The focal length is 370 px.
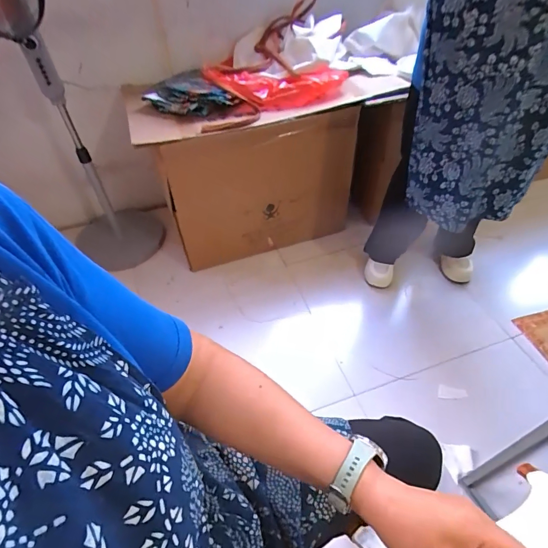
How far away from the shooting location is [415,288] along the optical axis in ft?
4.806

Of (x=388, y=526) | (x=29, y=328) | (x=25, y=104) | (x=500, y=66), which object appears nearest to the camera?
(x=29, y=328)

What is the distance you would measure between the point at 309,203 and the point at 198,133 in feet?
1.699

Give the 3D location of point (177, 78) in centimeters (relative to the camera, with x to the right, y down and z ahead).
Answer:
(-35.8, -72.8, 136.6)

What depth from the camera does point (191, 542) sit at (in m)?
0.244

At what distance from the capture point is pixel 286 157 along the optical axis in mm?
1277

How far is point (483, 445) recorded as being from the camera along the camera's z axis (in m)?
1.034

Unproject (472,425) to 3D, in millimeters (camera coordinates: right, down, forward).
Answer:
(584, 447, 1082)

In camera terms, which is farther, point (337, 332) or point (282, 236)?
point (282, 236)

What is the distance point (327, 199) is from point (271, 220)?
24.9cm

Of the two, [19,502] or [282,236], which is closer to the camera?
[19,502]

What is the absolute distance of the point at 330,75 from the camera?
1348 mm

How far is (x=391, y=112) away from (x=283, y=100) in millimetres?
408

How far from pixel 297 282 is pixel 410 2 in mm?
1303

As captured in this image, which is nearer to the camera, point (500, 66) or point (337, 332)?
point (500, 66)

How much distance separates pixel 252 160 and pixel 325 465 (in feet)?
3.651

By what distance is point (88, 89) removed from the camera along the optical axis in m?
1.369

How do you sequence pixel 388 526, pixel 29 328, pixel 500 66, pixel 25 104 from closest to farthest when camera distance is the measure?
1. pixel 29 328
2. pixel 388 526
3. pixel 500 66
4. pixel 25 104

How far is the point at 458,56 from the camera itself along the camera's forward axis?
920mm

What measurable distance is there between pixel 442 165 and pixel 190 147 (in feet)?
2.539

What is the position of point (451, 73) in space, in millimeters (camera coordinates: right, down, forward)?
(446, -503, 928)

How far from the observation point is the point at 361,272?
1.496 m

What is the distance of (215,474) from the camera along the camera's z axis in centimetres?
42.5
